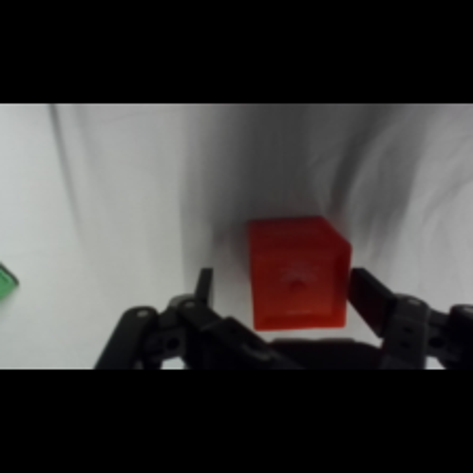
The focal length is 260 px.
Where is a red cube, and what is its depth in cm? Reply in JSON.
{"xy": [298, 273], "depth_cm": 14.8}
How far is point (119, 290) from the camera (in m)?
0.210
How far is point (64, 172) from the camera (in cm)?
17.7
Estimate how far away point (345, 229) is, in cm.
18.5
